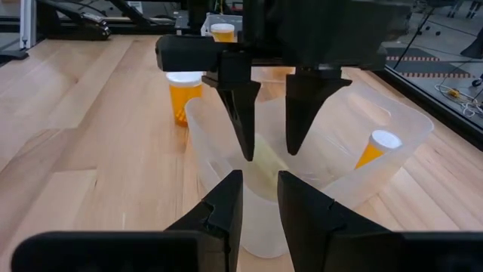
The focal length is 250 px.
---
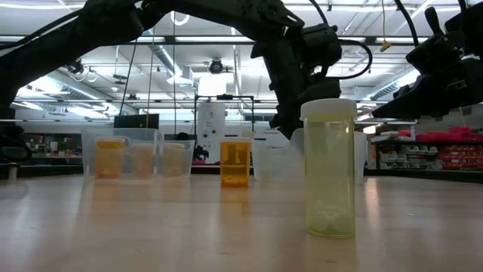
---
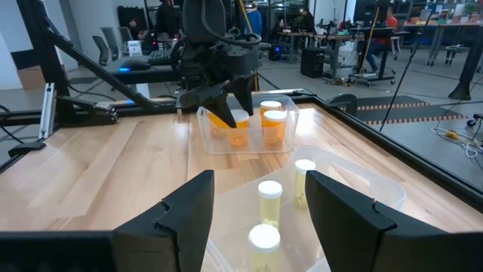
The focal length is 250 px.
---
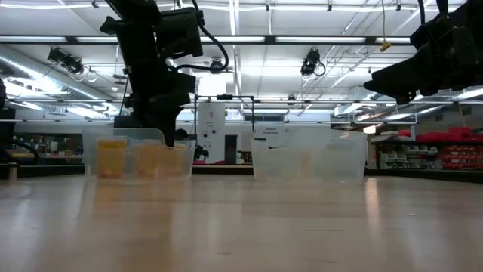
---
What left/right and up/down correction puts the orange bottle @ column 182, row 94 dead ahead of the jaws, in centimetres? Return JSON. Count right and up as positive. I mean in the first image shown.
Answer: {"right_cm": -7.9, "up_cm": 0.1}
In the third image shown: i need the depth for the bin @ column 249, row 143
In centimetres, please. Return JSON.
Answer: {"answer_cm": 49.1}
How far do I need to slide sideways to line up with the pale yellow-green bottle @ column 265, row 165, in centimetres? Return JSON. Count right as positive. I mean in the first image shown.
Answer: {"right_cm": 2.0}
